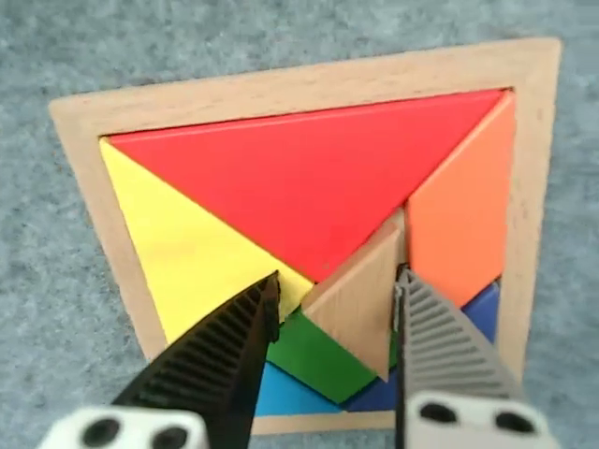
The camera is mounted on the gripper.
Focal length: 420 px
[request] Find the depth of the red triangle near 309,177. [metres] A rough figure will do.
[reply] 0.10 m.
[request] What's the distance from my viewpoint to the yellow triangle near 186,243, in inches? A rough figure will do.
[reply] 4 in.
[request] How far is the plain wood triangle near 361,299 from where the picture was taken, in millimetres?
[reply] 112 mm.
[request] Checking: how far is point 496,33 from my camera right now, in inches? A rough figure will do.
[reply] 4 in.
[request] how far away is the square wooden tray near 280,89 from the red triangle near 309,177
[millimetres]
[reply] 21 mm.
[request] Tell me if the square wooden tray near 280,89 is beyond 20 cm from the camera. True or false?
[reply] False.
